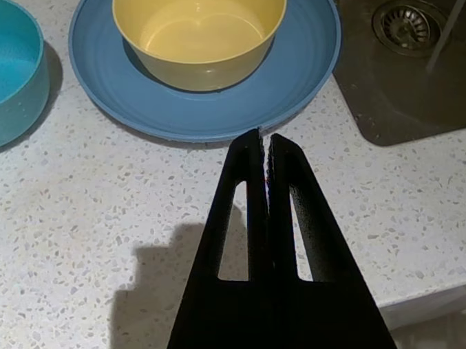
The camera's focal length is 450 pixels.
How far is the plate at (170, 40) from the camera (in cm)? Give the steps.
Physical size ~ 20.0 cm
Edge pixels: (69, 40), (339, 40)
Apparent size = 339 - 69 = 270 px
Depth = focal length * physical size / apparent size = 450 * 20.0 / 270 = 33.3 cm
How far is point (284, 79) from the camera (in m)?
0.344
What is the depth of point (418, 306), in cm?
30.1
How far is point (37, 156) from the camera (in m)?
0.327
